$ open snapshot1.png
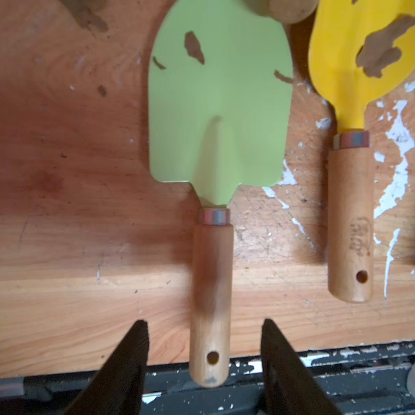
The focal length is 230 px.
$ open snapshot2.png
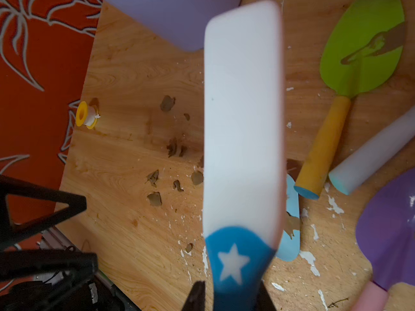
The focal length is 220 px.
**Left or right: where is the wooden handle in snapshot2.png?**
right

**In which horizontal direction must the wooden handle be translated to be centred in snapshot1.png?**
left

